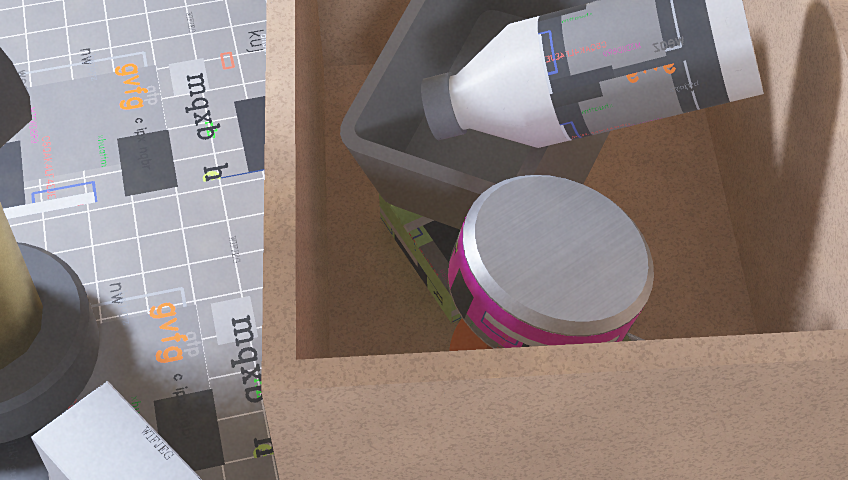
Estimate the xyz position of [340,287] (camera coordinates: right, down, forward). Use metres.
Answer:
(-0.047, 0.027, 0.799)

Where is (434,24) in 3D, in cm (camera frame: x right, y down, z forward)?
(0.6, -11.4, 75.0)

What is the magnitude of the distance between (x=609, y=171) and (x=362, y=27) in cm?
17.7

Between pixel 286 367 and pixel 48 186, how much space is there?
1.273 ft

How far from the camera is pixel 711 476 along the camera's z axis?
58.2cm

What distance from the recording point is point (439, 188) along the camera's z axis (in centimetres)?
69.5

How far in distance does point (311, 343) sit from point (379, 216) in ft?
0.73

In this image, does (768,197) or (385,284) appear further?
(385,284)

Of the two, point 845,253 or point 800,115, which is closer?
point 845,253

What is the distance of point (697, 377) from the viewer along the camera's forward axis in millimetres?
518

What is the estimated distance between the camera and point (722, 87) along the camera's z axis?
0.62 meters

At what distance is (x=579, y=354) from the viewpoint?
515mm

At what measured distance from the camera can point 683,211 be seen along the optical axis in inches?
32.59

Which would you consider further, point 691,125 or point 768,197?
point 691,125

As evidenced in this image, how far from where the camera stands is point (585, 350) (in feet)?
1.69

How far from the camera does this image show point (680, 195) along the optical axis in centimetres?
83.5

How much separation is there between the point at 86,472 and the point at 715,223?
41.8cm

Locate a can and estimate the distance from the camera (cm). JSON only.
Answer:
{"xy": [548, 265], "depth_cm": 59.2}
